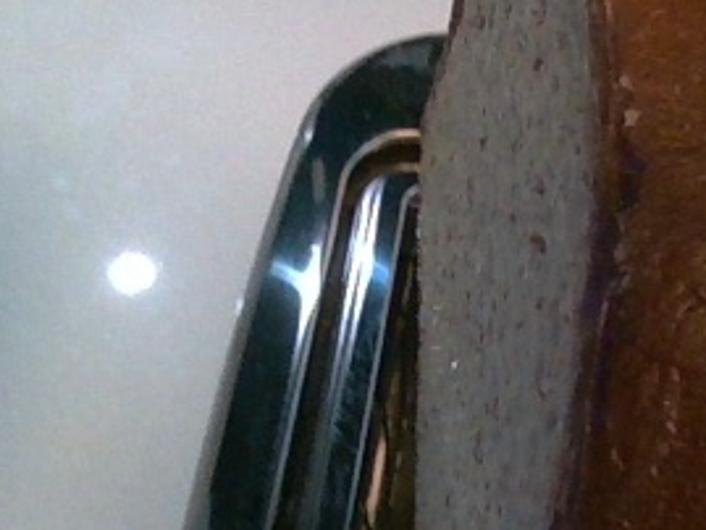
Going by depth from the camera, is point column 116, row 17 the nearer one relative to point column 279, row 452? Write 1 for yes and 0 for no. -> 0
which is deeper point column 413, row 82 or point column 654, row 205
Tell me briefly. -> Point column 413, row 82.
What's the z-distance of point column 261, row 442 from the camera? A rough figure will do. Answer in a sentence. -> It's roughly 22 cm from the lens.
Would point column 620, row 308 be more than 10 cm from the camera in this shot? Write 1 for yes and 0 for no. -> 0
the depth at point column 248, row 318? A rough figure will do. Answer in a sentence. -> I'd estimate 24 cm.
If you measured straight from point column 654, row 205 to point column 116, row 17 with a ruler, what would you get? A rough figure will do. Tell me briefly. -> 51 cm or so.
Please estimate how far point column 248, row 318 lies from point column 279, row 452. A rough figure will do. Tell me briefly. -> Roughly 3 cm in a straight line.
